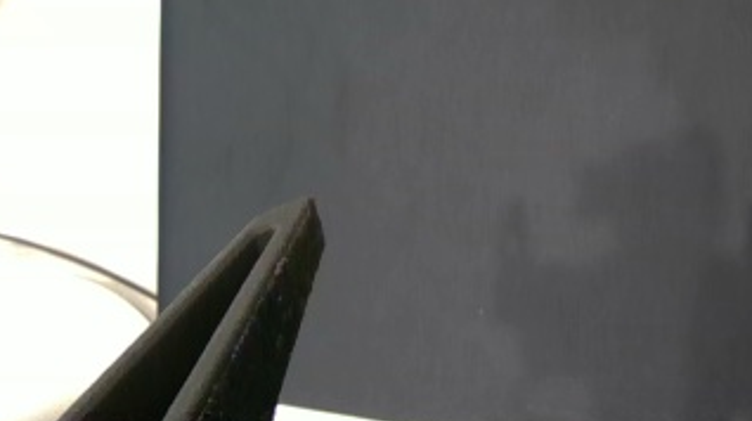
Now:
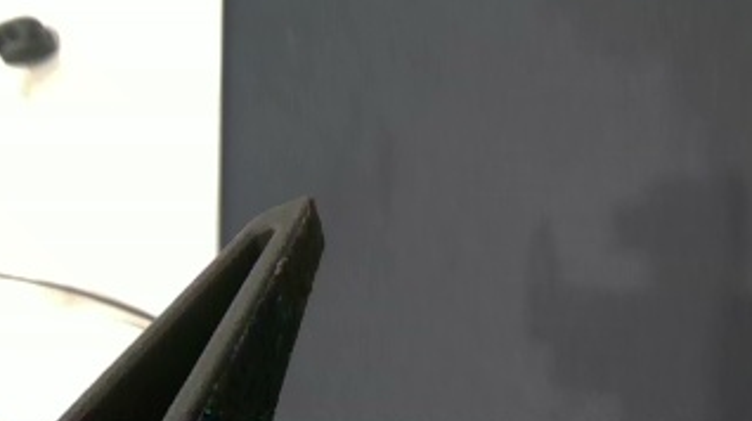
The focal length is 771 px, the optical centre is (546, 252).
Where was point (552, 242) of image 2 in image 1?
[519, 198]
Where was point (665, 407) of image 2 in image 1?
[636, 374]
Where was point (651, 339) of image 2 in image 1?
[622, 302]
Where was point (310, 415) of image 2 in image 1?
hidden
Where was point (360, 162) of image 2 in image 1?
[314, 108]
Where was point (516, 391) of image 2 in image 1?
[479, 355]
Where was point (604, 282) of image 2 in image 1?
[573, 241]
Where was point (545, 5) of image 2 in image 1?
out of view
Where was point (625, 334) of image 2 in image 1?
[595, 297]
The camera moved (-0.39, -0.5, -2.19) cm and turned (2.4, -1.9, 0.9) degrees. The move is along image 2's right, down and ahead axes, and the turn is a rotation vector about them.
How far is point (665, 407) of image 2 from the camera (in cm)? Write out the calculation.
Match in image 1: (636, 374)
Lens distortion: small
Without the rotation = (636, 374) rotated by (-2.4, 1.9, -0.9) degrees = (665, 406)
Disparity in y = 406 - 407 = -1 px, too small to triangulate
Depth by eye ≈ 36.0 cm
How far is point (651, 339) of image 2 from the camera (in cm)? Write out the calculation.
Match in image 1: (622, 302)
Lens distortion: small
Without the rotation = (622, 302) rotated by (-2.4, 1.9, -0.9) degrees = (649, 333)
Disparity in y = 333 - 339 = -6 px, too small to triangulate
Depth by eye ≈ 35.7 cm
